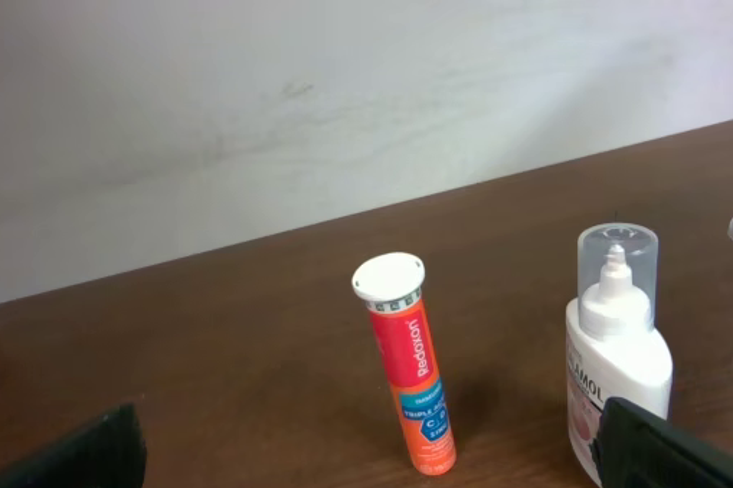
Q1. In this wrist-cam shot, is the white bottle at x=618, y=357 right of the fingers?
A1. yep

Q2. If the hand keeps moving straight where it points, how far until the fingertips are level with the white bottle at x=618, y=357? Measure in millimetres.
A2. 90

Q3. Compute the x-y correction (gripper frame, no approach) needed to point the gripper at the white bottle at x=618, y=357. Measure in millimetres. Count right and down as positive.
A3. [105, 53]

